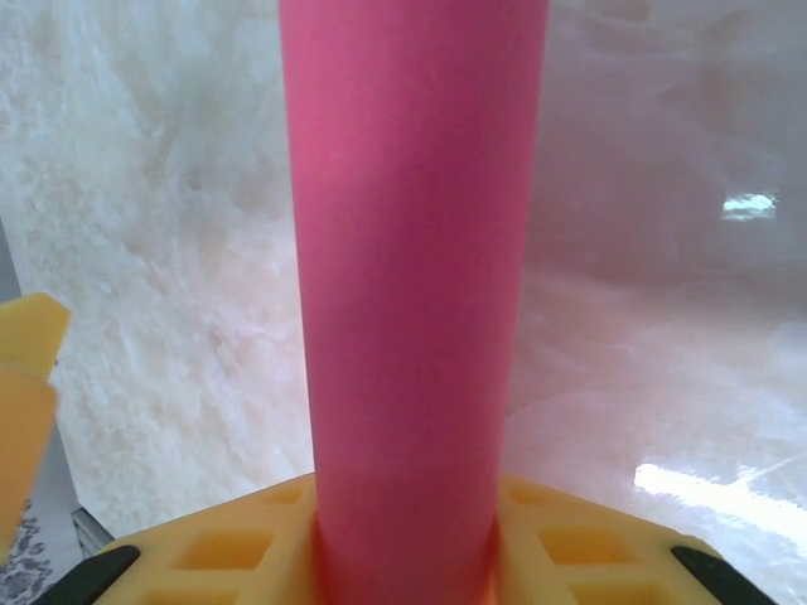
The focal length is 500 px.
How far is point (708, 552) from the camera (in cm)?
6.2
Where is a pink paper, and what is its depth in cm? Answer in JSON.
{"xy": [412, 95], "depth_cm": 4.9}
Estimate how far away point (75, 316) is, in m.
0.391
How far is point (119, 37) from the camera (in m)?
0.244
